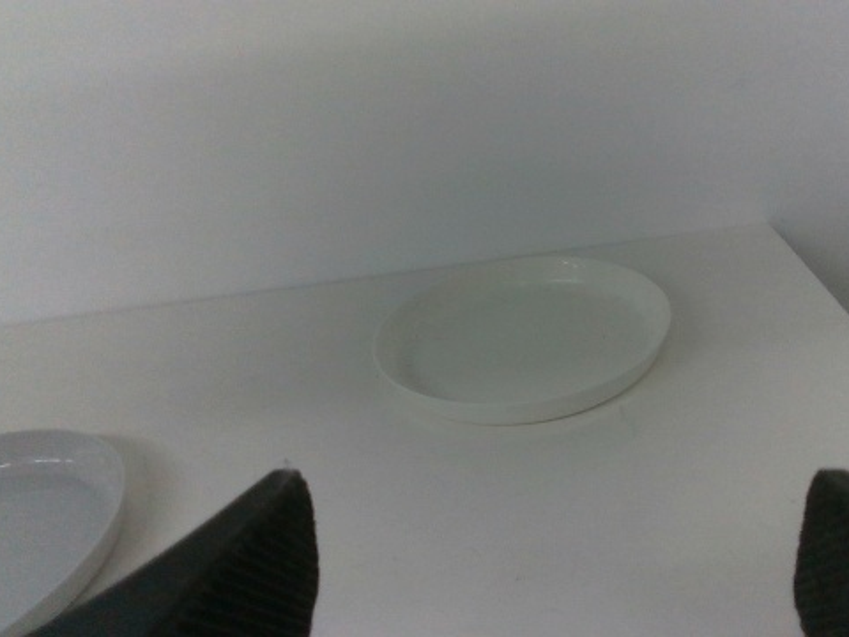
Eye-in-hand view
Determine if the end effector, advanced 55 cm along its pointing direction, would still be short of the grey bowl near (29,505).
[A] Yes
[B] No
B
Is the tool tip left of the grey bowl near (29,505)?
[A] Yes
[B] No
B
